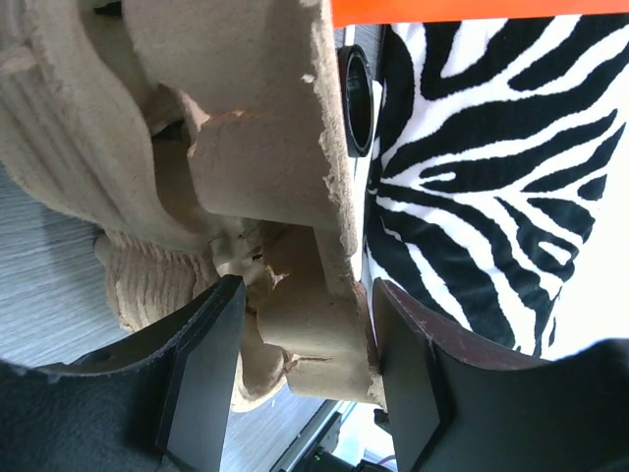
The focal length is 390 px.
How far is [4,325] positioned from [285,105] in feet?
0.567

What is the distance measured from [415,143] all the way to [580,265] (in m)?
0.319

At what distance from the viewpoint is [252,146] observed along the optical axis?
0.101 metres

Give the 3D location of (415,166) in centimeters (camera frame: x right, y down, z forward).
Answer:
(12.7, -9.1, 49.0)

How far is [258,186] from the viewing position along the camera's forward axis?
10.7cm

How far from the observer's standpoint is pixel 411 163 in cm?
49.1

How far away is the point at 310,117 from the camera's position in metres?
0.090

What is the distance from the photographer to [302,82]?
0.085 meters

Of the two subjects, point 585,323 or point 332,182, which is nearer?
point 332,182

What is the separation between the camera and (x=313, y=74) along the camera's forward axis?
8.3 cm

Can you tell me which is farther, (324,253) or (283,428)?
(283,428)

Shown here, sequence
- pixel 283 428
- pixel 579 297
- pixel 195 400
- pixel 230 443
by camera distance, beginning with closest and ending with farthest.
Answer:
pixel 195 400
pixel 230 443
pixel 283 428
pixel 579 297

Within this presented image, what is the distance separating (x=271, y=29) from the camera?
8.0cm

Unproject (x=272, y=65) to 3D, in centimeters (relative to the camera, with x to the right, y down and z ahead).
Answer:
(-1.0, -3.8, 8.5)

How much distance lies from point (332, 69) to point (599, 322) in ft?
2.312

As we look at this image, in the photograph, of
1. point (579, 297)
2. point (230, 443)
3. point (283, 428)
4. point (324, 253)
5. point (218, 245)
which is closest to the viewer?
point (324, 253)

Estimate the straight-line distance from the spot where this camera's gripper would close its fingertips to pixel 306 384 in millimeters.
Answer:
45

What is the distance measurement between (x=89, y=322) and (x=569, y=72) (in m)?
0.535

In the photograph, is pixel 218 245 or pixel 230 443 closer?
pixel 218 245

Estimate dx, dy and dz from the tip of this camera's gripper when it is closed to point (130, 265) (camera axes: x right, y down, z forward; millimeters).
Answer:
(-75, -7, 13)

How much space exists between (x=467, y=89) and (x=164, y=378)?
48.2 cm

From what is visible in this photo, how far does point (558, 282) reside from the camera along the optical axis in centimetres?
54.2

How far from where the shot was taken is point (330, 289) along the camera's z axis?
129mm

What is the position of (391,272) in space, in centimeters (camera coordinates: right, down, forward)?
(10.2, 4.7, 51.9)

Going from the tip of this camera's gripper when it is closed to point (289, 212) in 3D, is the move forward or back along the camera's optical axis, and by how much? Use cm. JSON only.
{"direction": "back", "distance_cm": 4.1}

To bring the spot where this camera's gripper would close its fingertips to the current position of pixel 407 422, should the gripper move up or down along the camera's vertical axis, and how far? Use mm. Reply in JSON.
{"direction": "down", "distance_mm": 28}

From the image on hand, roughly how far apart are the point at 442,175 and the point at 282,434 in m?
0.374
